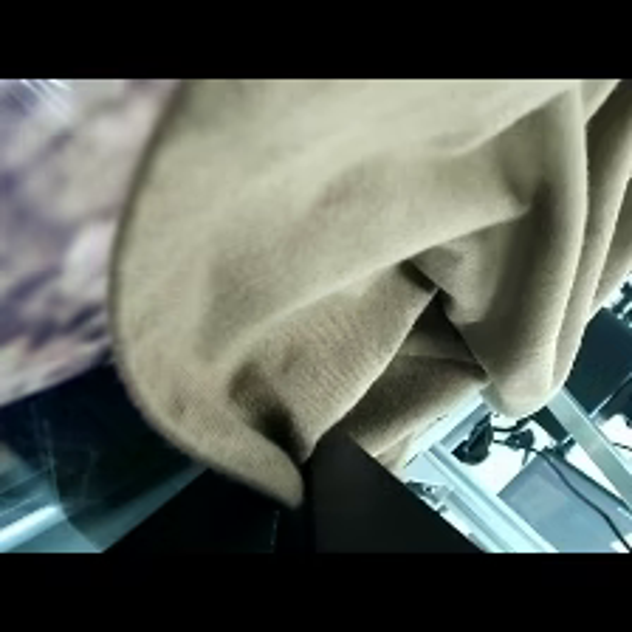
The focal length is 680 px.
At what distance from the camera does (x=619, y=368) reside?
2.141 feet

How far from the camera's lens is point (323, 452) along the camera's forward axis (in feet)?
0.480

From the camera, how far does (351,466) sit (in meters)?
0.138

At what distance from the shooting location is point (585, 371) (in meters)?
0.669
